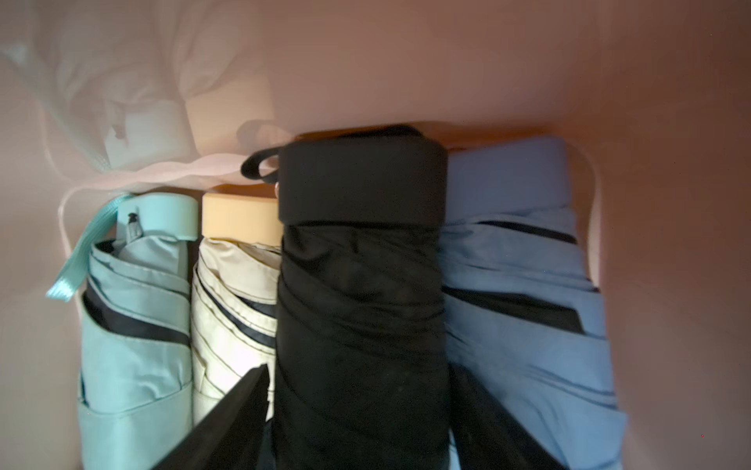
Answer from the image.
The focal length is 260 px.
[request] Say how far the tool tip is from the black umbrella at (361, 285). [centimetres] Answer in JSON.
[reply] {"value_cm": 4.0}
